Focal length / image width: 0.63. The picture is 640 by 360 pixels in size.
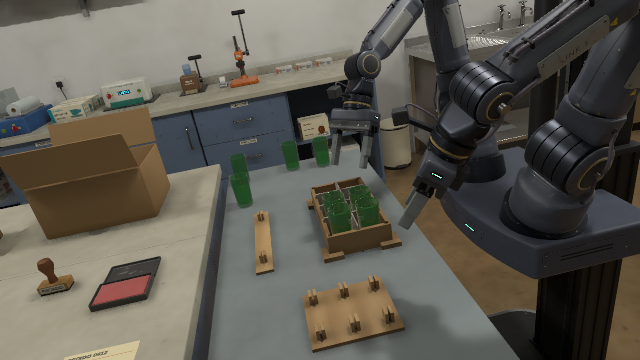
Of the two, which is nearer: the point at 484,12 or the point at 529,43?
the point at 529,43

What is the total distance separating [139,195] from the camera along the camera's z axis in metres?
1.104

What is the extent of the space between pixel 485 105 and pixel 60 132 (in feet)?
4.026

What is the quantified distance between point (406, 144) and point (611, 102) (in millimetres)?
2657

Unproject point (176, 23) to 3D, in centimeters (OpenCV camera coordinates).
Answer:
(-102.4, -111.7, 292.9)

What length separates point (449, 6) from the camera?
1001mm

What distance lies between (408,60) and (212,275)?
2721mm

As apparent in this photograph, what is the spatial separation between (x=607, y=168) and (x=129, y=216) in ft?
3.600

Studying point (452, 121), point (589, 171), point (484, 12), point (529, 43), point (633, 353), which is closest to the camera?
point (529, 43)

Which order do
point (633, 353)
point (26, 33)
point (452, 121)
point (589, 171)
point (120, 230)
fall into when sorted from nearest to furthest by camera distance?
point (452, 121) → point (589, 171) → point (120, 230) → point (633, 353) → point (26, 33)

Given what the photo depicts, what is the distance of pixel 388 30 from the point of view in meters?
0.941

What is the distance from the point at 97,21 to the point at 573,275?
10.285 ft

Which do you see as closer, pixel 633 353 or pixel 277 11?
pixel 633 353

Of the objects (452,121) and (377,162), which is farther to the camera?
(377,162)

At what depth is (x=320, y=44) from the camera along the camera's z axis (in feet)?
10.308

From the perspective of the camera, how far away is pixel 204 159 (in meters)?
2.702

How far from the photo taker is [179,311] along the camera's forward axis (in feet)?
2.478

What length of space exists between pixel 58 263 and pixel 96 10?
8.056 feet

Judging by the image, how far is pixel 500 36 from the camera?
323.7cm

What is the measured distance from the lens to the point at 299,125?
9.097ft

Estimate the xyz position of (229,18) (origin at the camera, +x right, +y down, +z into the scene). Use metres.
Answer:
(-0.655, -1.169, 2.972)

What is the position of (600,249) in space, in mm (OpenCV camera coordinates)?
(551, 137, 807)

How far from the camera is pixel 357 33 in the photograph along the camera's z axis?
10.348 feet
